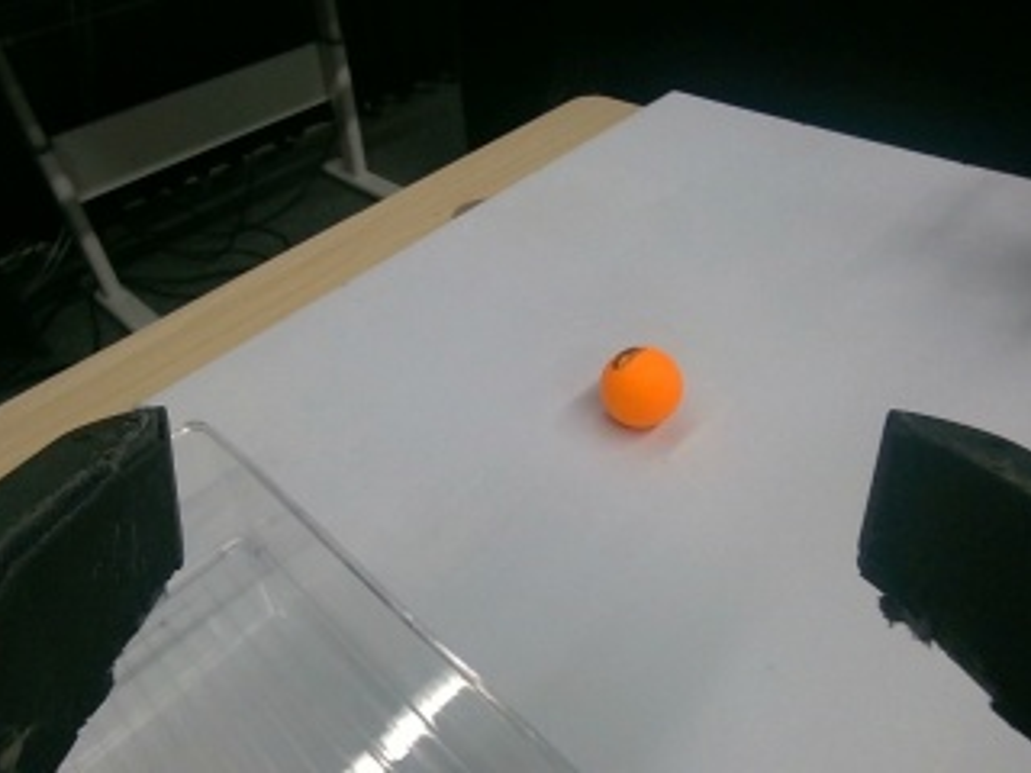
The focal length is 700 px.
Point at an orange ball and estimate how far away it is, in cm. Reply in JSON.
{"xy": [639, 378], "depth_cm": 33.9}
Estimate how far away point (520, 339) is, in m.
0.432
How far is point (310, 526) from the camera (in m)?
0.241
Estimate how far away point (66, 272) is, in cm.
187.5
